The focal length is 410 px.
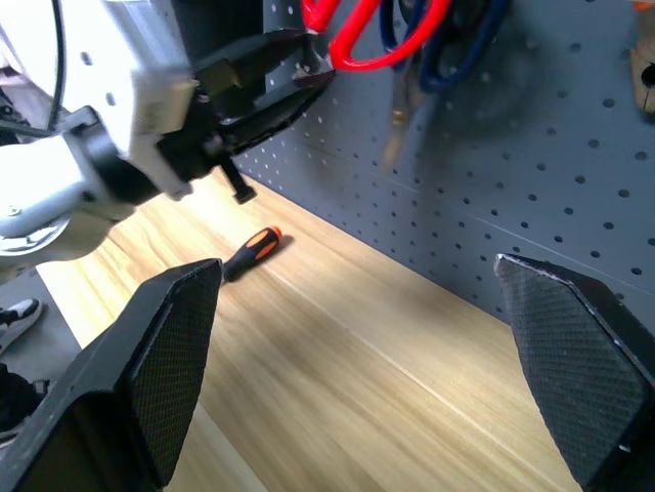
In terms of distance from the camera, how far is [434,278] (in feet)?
1.44

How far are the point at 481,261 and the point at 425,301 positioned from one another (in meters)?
0.07

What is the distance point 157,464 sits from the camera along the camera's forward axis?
0.221ft

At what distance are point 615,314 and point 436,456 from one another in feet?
0.86

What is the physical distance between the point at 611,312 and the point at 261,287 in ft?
1.26

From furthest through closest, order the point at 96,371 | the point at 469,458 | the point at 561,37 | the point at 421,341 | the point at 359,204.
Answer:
the point at 359,204 → the point at 421,341 → the point at 469,458 → the point at 561,37 → the point at 96,371

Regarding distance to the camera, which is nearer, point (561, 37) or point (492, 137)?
point (561, 37)

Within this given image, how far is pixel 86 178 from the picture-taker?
20.1 cm

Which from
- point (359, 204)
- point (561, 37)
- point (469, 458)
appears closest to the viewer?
point (561, 37)

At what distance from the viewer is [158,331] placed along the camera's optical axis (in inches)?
2.67

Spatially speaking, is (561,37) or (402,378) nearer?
(561,37)

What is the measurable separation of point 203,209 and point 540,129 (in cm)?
43.4

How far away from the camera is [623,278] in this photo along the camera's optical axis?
0.28 meters

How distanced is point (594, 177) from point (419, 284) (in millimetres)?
195

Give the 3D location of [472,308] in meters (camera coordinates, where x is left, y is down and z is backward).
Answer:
(-0.144, 0.060, -0.384)

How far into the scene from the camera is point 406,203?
0.41m

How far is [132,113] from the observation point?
0.532 ft

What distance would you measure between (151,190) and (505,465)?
288 mm

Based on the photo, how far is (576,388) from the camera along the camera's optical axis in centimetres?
7.2

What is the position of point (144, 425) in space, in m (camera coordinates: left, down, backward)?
(0.028, 0.029, -0.063)

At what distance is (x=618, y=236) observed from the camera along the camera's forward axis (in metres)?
0.27

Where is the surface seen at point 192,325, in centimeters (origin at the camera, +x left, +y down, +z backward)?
(2.6, 1.6, -8.2)

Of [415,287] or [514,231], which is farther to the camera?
[415,287]
